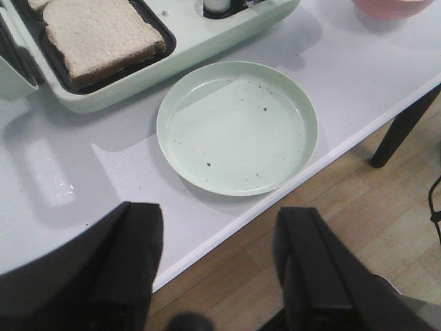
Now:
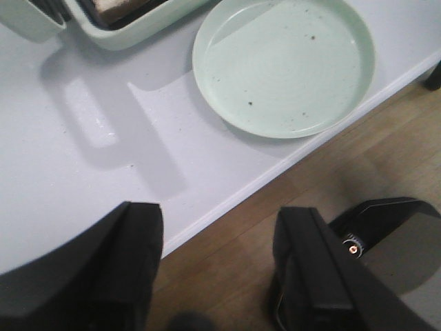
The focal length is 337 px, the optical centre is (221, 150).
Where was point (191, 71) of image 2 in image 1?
[155, 134]
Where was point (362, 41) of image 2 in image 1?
[306, 114]
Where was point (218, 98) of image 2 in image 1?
[178, 159]
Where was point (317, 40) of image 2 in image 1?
[268, 111]
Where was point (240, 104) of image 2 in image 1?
[199, 165]
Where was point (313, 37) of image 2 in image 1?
[265, 109]
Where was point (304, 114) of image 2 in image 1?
[258, 174]
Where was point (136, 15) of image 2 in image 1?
[105, 82]
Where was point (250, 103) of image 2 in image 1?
[208, 164]
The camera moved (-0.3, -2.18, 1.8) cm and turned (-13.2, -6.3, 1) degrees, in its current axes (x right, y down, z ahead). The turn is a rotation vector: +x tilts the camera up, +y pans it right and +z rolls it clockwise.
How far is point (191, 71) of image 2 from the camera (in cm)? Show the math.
Same point in image 1: (155, 134)
Lens distortion: small
With the camera's turn undone = (155, 134) rotated by (13.2, 6.3, -1) degrees = (190, 56)
Shift in y = 56 - 71 = -15 px
Pixels from centre = 56 - 150 = -94 px
Depth = (focal length · move down - pixels from centre · move ahead) / shift = (337 · (-2.18) - (-94) · 1.8) / (-15) = (-734.66 - (-169.2)) / (-15) = -565.46 / (-15) = 37.7 cm
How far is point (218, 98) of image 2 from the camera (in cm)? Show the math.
Same point in image 1: (178, 159)
Lens distortion: small
With the camera's turn undone = (178, 159) rotated by (13.2, 6.3, -1) degrees = (214, 81)
Shift in y = 81 - 98 = -17 px
Pixels from centre = 81 - 150 = -69 px
Depth = (focal length · move down - pixels from centre · move ahead) / shift = (337 · (-2.18) - (-69) · 1.8) / (-17) = (-734.66 - (-124.2)) / (-17) = -610.46 / (-17) = 35.9 cm
